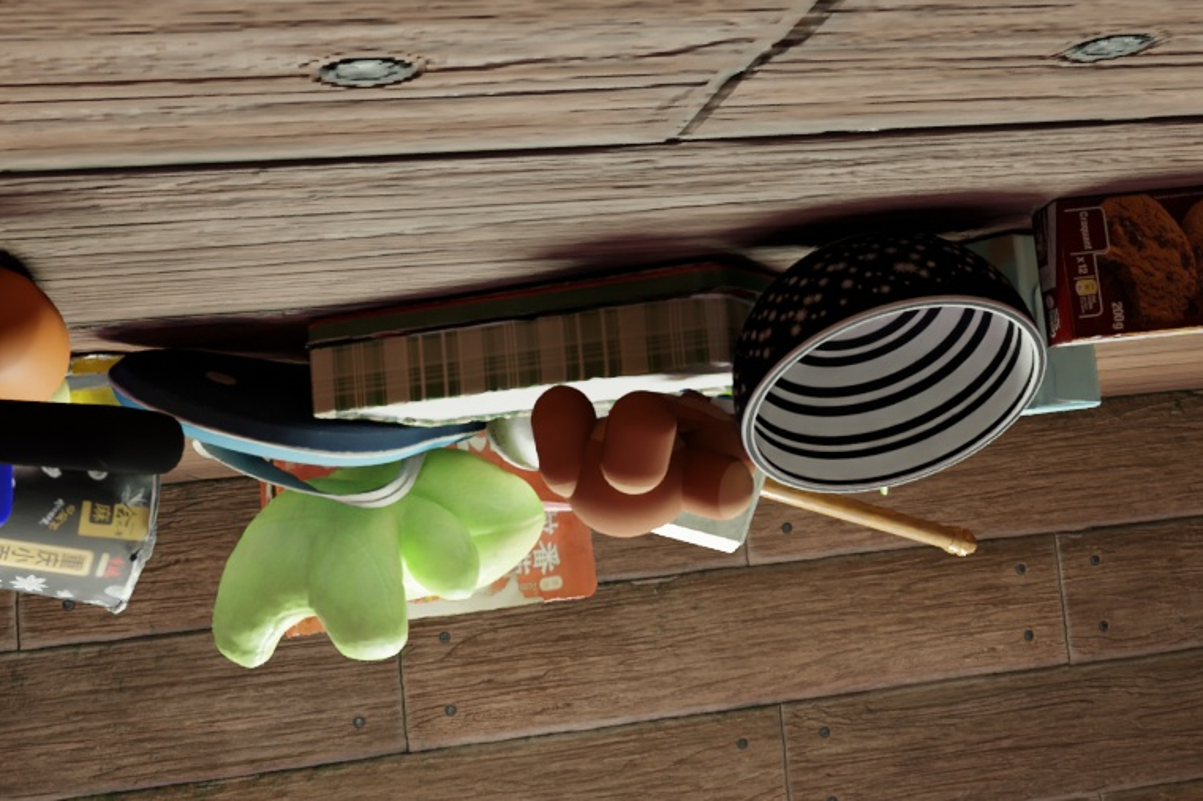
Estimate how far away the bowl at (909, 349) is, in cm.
57.4
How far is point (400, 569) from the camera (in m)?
0.78
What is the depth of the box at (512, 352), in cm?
65.9
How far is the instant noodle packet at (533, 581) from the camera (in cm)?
98.5
